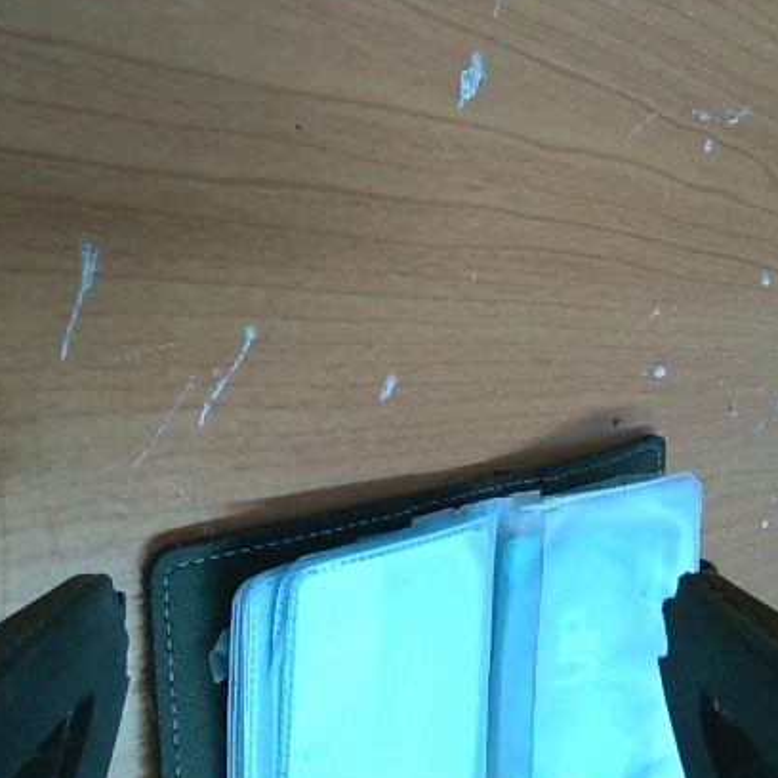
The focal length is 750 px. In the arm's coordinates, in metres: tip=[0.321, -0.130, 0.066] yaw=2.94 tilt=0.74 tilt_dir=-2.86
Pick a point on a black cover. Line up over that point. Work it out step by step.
Black cover: at (199, 574)
Where the gripper would land: (204, 511)
Error right in the image ≈ -0.003 m
Error up in the image ≈ -0.011 m
Image right, in the arm's axes = (cos(yaw), sin(yaw)) = (cos(2.94), sin(2.94)) = (-0.980, 0.200)
Image up, in the arm's axes = (-sin(yaw), cos(yaw)) = (-0.200, -0.980)
Move = error right * image right + error up * image up = -0.003 * (-0.980, 0.200) + (-0.011) * (-0.200, -0.980) = (0.005, 0.010) m
Goal = tip + move = (0.321, -0.130) + (0.005, 0.010) = (0.326, -0.120) m
Length of the move = sqrt(0.005^2 + 0.010^2) = 0.011 m
Lined up to begin with (within 0.02 m)? 0.011 < 0.02, so yes
